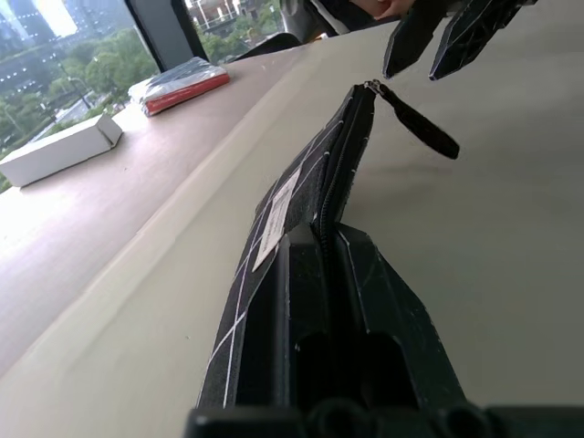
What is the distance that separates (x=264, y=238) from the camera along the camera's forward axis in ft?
0.400

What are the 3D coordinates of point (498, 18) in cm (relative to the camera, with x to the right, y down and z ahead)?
(11.0, -10.8, 18.9)

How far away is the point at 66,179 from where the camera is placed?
44.8 centimetres

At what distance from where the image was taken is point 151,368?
179 mm

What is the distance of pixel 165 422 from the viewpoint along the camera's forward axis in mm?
153

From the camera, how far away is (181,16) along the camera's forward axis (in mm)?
1033

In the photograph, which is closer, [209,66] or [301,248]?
[301,248]

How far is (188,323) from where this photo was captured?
0.195m

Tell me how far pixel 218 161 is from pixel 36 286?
0.179 metres

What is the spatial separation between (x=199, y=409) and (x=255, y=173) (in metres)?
0.261

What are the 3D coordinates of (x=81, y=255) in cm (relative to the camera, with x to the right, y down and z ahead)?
(-16.9, 2.8, 28.5)

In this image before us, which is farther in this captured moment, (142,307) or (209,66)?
(209,66)

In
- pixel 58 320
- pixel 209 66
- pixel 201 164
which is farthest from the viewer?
pixel 209 66

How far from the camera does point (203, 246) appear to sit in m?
0.246

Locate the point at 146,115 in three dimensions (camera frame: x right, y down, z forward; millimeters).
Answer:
(-228, -165, 556)

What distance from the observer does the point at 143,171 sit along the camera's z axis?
1.251ft

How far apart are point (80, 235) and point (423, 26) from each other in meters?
0.310

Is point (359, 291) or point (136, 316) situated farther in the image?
point (136, 316)

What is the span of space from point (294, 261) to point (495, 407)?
3.9 centimetres

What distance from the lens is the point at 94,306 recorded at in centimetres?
23.0

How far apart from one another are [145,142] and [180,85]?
5.40 inches

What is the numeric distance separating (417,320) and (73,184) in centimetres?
45.9

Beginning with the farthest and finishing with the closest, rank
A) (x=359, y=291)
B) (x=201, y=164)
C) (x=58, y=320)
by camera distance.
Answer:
(x=201, y=164) → (x=58, y=320) → (x=359, y=291)
